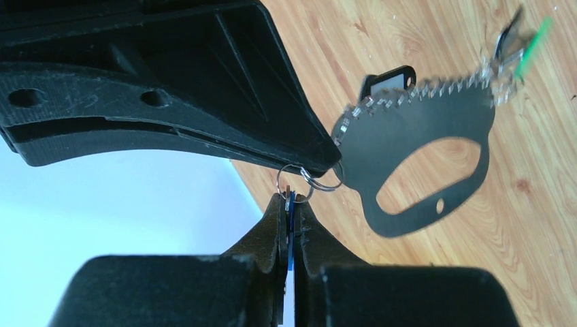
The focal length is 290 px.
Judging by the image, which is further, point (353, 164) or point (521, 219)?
point (521, 219)

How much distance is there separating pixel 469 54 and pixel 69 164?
0.72 m

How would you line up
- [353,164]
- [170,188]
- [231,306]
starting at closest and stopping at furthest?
[231,306], [353,164], [170,188]

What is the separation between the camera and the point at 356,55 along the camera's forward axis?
38.7cm

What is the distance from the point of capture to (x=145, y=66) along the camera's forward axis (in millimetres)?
95

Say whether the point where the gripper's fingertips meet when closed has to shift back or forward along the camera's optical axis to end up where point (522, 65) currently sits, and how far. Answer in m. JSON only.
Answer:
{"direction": "forward", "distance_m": 0.126}

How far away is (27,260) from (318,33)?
653 mm

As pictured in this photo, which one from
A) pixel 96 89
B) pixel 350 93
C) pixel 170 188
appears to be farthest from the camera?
pixel 170 188

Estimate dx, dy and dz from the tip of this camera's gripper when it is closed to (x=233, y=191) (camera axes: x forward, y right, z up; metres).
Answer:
(0.643, -0.162, -0.051)

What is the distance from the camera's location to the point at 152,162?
691mm

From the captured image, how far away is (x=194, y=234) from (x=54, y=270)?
0.890 feet

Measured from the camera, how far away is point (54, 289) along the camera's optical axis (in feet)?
1.81

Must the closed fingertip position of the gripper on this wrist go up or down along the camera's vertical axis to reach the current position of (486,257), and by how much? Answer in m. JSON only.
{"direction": "down", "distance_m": 0.108}

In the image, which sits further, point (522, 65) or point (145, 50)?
point (522, 65)

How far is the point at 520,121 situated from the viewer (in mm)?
299

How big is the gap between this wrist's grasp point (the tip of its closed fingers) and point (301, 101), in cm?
5.0

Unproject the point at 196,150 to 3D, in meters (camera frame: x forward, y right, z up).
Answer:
(0.125, -0.042, 0.007)

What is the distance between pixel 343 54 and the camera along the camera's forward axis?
40.0cm

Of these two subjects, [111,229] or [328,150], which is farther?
[111,229]

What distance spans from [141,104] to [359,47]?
34.0 cm

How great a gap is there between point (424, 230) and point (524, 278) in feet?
0.43

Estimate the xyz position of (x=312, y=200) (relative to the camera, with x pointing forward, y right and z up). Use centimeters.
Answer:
(61.3, 3.9, -7.1)

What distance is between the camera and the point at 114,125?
106mm

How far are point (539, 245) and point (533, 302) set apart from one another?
10.0cm

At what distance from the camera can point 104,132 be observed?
105 mm

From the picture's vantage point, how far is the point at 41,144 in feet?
0.32

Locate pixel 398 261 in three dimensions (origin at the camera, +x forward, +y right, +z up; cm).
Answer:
(52.5, 18.7, -17.1)
